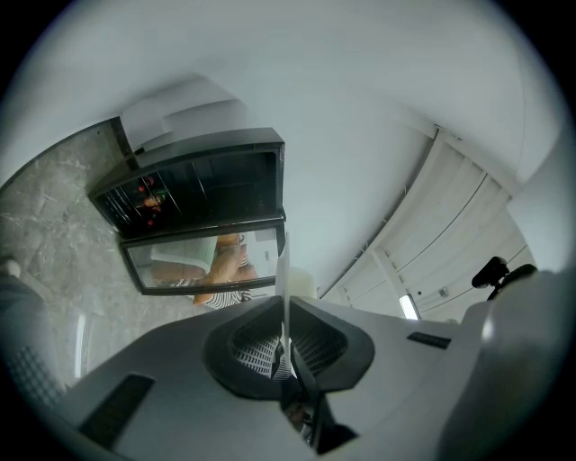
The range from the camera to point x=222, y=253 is 1.003 m.
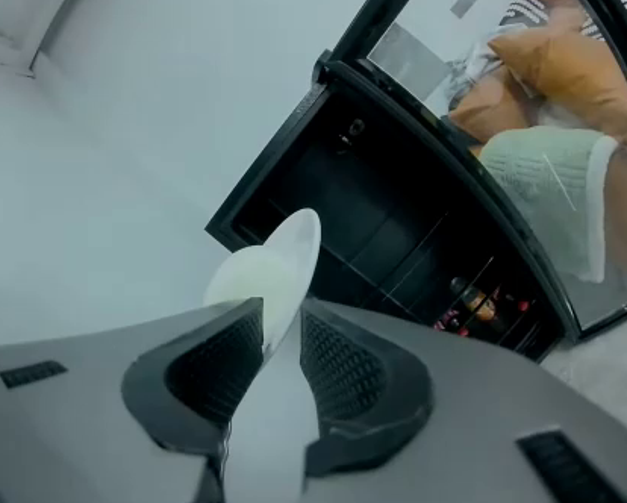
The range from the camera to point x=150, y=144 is 0.753 m.
